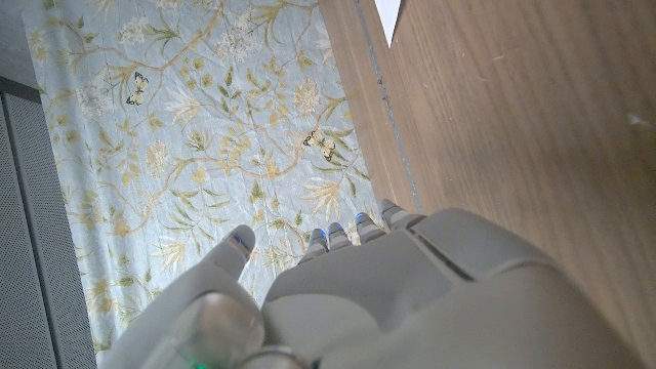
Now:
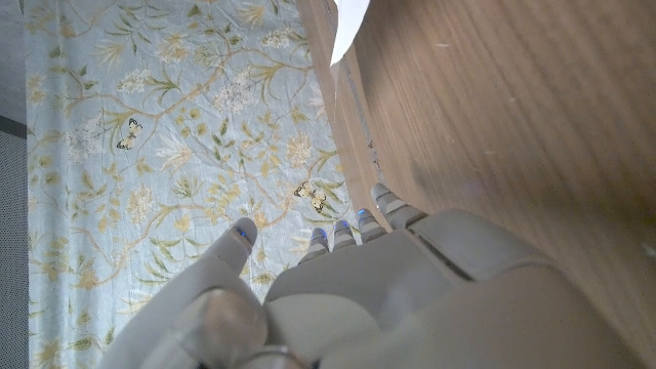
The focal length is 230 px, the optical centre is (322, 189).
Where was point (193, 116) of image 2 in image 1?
[197, 66]
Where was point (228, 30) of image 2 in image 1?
out of view
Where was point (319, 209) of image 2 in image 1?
[328, 158]
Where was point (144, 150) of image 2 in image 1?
[153, 104]
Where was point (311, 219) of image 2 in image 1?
[321, 168]
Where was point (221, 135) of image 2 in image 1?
[227, 86]
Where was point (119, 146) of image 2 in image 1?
[128, 101]
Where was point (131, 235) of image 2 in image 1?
[153, 187]
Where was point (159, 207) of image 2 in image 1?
[175, 161]
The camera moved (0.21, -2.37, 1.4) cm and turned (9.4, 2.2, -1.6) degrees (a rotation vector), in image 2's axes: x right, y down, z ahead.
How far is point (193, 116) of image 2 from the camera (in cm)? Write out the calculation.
Same point in image 1: (197, 66)
Lens distortion: small, but non-square pixels can throw off triangulation
Depth ≈ 63.1 cm
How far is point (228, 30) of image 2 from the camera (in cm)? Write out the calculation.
Same point in image 1: out of view, so can't triangulate
Depth ≈ 68.5 cm
